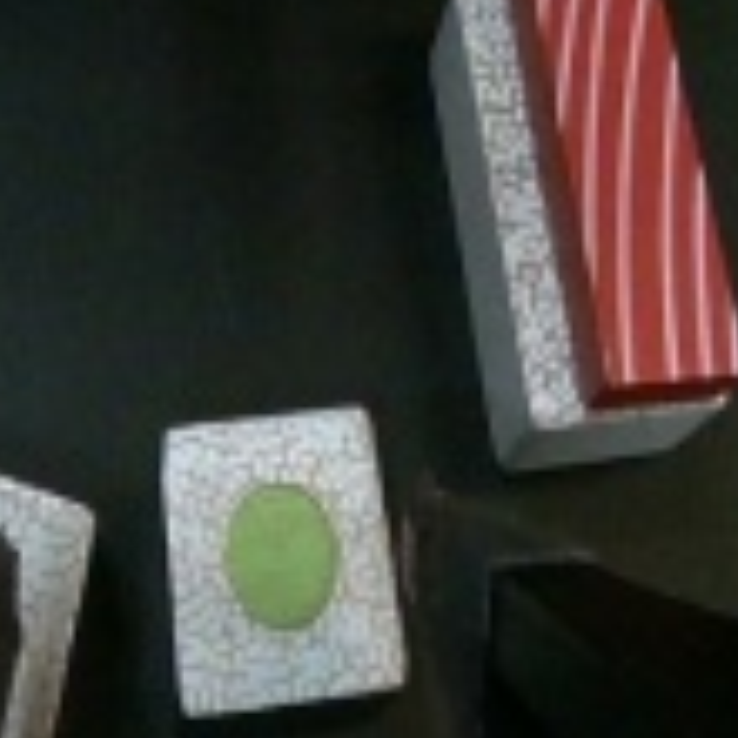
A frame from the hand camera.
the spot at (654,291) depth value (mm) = 177
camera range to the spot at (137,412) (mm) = 190
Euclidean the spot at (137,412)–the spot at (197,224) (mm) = 31
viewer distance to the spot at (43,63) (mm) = 204
